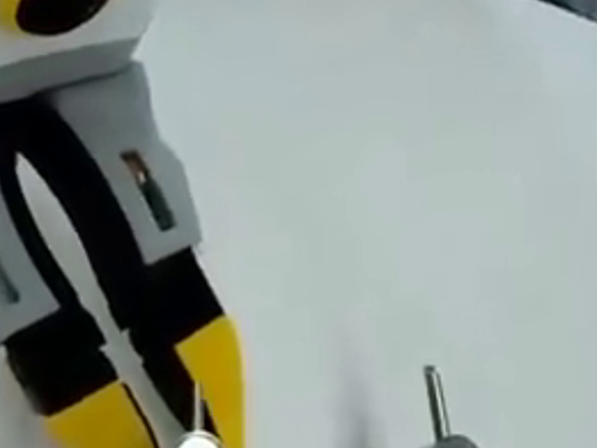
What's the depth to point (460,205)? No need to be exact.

The range from the camera to point (460,205) is 27 cm.

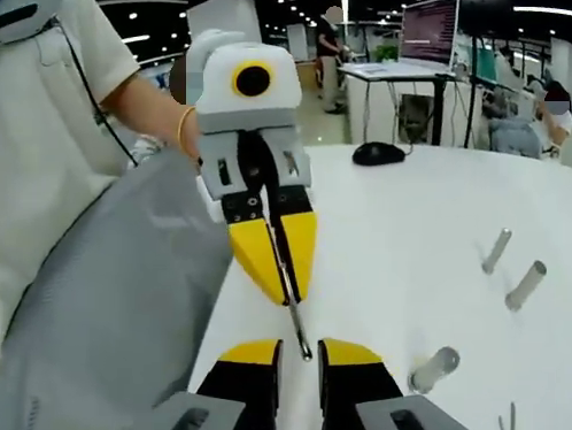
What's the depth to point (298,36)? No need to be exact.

The range from the camera to point (298,36) is 422 cm.

